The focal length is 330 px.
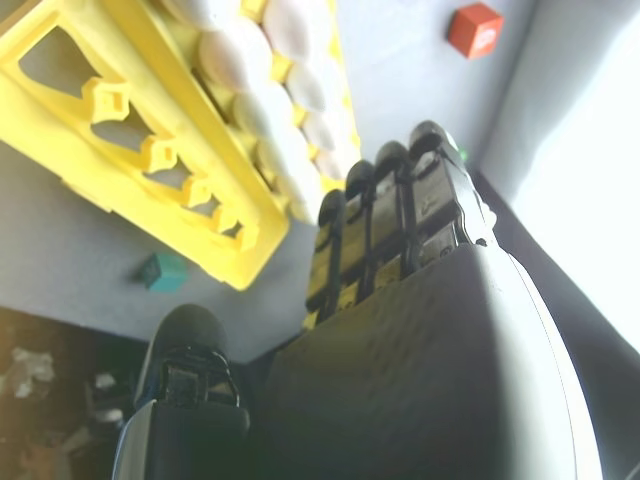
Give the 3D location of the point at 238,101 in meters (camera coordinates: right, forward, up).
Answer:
(-0.049, 0.155, 0.073)

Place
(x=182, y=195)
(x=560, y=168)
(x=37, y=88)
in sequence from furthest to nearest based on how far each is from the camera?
1. (x=560, y=168)
2. (x=182, y=195)
3. (x=37, y=88)

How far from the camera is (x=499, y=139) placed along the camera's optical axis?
14.50 inches

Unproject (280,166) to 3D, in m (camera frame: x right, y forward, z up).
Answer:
(-0.037, 0.195, 0.053)

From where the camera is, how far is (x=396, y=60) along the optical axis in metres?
0.222

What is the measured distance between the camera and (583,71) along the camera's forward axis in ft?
0.846

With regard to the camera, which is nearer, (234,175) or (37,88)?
(37,88)

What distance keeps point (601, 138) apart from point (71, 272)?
0.425m

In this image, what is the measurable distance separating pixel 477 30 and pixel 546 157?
0.601 ft

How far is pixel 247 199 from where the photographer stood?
22.0 centimetres

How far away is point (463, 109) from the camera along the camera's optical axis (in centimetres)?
30.7

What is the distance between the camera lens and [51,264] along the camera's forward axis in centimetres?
19.7

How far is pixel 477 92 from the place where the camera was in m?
0.296

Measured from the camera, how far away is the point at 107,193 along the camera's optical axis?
13.7 centimetres

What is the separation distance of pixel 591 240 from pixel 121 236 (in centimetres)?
45.6

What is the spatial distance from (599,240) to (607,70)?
0.192 m

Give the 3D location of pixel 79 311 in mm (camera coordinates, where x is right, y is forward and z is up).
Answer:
(-194, 240, -41)

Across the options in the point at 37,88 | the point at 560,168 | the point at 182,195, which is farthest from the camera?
the point at 560,168

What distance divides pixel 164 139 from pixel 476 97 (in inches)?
10.77

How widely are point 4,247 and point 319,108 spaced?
184 millimetres

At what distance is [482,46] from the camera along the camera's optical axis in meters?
0.225

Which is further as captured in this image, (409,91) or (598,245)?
(598,245)

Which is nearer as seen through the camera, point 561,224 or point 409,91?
point 409,91
